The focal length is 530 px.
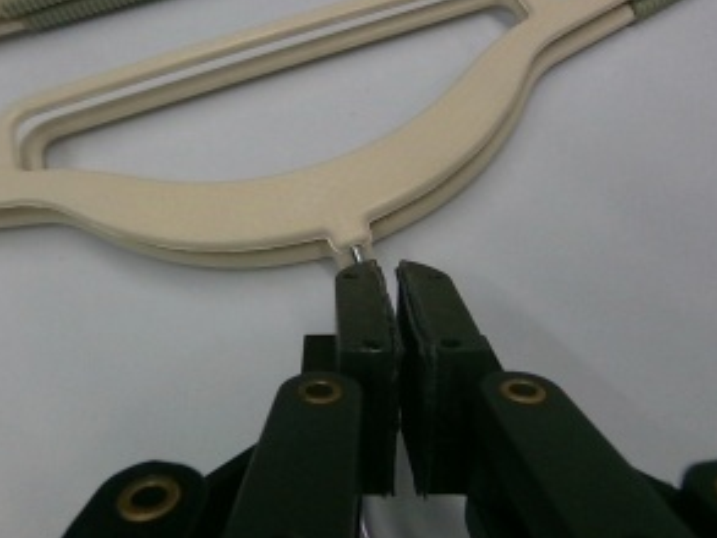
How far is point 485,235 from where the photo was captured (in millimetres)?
127

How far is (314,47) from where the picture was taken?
0.156 meters

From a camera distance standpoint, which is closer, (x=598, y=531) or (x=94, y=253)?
(x=598, y=531)

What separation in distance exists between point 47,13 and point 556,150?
163mm

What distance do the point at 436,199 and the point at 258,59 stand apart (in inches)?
2.95

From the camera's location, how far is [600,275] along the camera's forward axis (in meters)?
0.120

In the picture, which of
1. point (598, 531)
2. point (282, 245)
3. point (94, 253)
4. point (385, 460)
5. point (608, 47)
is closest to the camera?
point (598, 531)

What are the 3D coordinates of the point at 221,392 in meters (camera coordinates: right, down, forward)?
(-0.025, 0.022, 0.095)

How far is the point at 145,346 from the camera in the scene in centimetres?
11.7

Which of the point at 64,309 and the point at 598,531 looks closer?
the point at 598,531

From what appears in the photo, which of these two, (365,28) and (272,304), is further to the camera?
(365,28)

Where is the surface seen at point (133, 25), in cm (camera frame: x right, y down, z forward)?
(-7.4, -7.9, 17.1)

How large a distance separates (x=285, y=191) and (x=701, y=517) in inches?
3.30

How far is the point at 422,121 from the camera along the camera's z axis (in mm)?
119

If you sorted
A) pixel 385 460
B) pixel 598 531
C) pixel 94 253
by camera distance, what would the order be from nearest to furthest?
pixel 598 531, pixel 385 460, pixel 94 253

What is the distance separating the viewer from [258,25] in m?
0.162

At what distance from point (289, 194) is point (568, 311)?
65 millimetres

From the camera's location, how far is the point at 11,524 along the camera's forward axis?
0.102 meters

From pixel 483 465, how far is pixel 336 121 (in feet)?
0.338

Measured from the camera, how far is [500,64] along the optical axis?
132 mm

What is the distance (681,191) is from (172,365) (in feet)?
0.399

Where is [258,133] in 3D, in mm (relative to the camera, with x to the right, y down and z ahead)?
(-28, -37, 146)

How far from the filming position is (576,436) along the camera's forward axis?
6.3 centimetres
